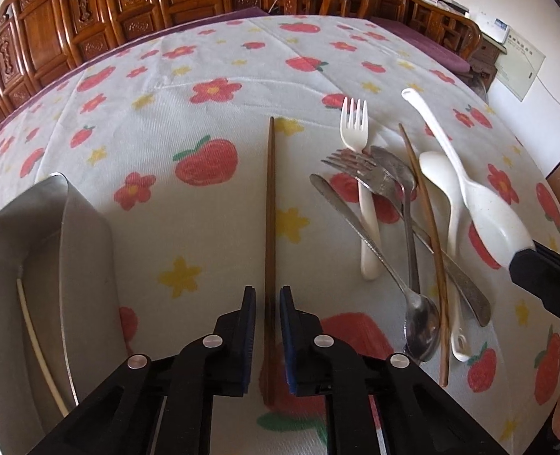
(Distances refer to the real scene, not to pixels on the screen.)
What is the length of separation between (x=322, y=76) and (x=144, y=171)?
0.712ft

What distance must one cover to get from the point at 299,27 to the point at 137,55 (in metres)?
0.305

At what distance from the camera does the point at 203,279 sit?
0.134 metres

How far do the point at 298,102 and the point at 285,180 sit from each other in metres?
0.100

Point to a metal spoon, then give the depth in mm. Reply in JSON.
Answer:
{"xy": [423, 325], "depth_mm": 115}

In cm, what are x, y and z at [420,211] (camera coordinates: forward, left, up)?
(16.1, -10.4, 1.2)

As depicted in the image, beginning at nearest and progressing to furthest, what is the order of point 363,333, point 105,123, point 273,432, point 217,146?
point 273,432, point 363,333, point 217,146, point 105,123

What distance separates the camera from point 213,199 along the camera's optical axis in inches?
6.26

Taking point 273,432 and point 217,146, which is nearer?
point 273,432

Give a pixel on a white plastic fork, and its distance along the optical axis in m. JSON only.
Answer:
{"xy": [361, 185], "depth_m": 0.160}

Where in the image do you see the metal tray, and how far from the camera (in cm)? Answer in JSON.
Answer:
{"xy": [85, 241], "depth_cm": 10.4}

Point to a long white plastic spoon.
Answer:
(481, 197)

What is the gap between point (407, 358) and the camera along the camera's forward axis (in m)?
0.065

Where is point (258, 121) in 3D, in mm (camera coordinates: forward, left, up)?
(198, 18, 92)

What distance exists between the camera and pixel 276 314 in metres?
0.127

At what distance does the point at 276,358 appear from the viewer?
0.378 feet

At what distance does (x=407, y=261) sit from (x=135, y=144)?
23.8 centimetres

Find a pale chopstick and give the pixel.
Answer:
(37, 346)

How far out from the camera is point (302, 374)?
0.067 m

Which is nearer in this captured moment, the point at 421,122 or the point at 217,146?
the point at 217,146

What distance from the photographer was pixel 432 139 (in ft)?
0.668

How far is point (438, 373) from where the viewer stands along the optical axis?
0.108 m

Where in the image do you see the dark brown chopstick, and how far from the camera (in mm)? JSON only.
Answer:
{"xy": [269, 217], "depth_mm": 154}
